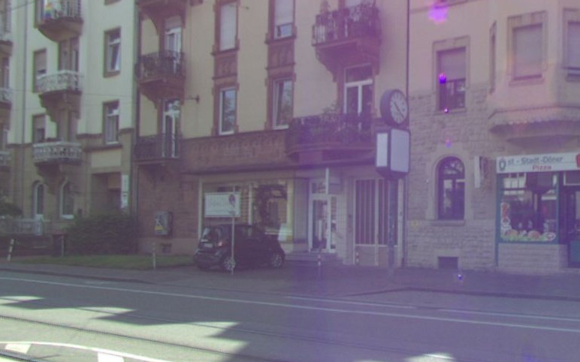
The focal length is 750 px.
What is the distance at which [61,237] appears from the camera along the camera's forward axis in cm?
3491

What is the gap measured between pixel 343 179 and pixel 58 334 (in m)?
17.1

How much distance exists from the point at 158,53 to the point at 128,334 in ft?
88.9

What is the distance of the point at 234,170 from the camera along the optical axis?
30.4 meters

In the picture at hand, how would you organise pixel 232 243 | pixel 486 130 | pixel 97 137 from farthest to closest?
pixel 97 137 > pixel 232 243 > pixel 486 130

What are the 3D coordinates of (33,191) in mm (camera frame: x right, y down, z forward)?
(-13811, 655, 45448)

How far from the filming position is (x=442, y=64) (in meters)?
24.5

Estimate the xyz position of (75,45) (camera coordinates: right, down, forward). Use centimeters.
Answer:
(-1073, -676, 4215)

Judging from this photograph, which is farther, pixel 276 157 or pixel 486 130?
pixel 276 157

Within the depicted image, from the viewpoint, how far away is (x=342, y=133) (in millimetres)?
26582

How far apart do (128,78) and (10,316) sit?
83.2 feet

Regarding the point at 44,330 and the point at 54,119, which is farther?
the point at 54,119

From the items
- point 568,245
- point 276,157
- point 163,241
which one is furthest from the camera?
point 163,241

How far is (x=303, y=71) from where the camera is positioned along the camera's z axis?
29.2 meters

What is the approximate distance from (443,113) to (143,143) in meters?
17.2

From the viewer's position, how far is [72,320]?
12.8 m

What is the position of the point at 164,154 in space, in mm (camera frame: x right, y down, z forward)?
(-5541, -1178, 36343)

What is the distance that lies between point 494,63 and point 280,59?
1033 centimetres

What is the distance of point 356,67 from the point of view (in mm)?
27366

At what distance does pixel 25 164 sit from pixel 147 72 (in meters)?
14.2

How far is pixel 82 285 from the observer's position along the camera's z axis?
22.6 metres

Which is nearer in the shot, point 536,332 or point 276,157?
point 536,332

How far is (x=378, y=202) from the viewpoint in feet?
86.4
